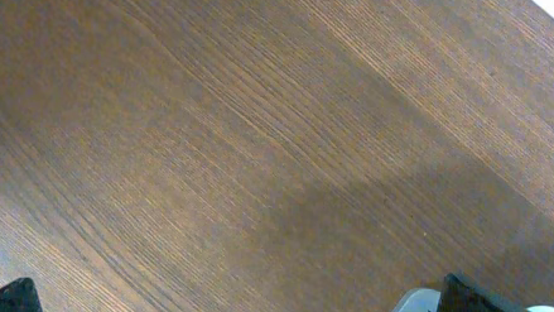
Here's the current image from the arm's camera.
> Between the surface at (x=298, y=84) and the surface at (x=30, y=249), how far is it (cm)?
25.7
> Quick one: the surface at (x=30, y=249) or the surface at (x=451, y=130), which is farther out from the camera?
surface at (x=451, y=130)
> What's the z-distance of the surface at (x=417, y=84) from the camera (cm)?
36.9
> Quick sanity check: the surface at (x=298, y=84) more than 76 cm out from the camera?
Nope
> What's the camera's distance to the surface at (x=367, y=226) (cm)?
35.2
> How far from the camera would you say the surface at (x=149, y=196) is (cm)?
32.7
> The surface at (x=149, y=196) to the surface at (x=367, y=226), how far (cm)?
18.3
